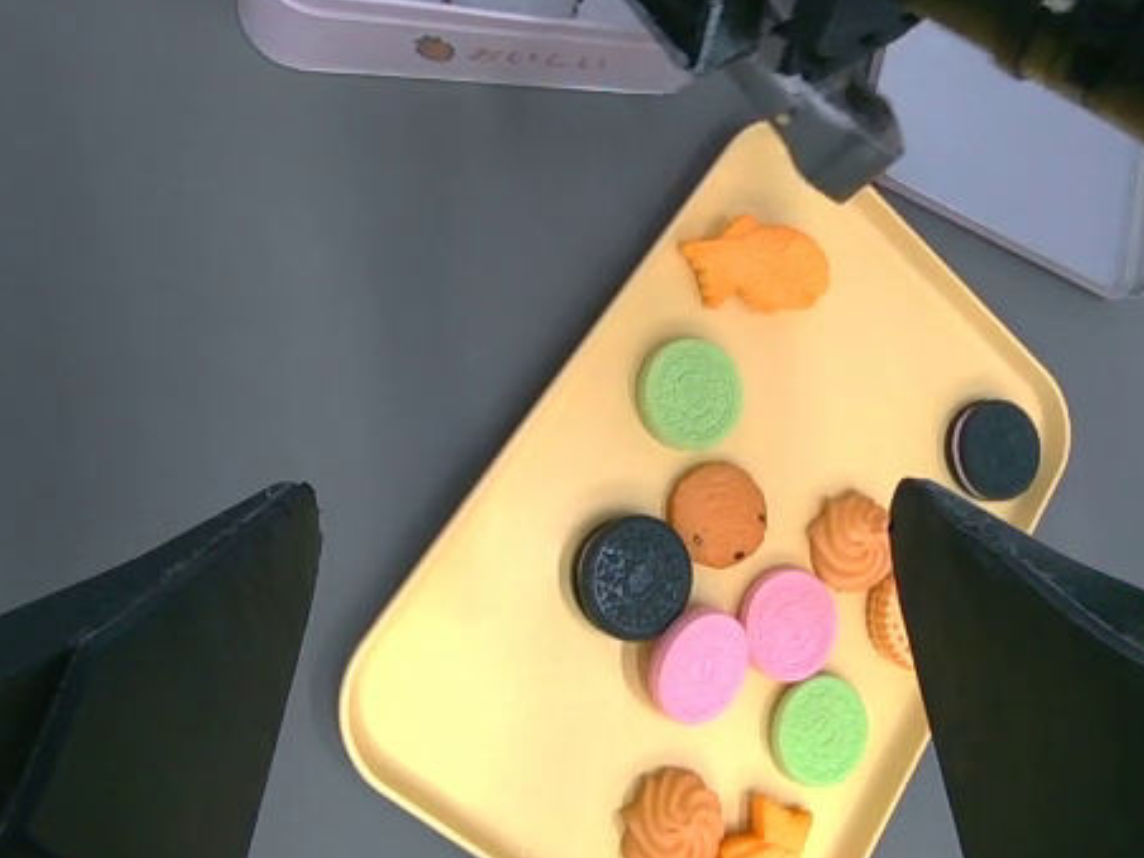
If sunlight bounced off a mirror at the black cookie near <636, 573> and landed on the orange cookie near <849, 542>, which way in the frame would the reflected light travel, left or right?
right
Does moving the orange cookie near <849, 542> to the image centre require decreasing its x-coordinate?
yes
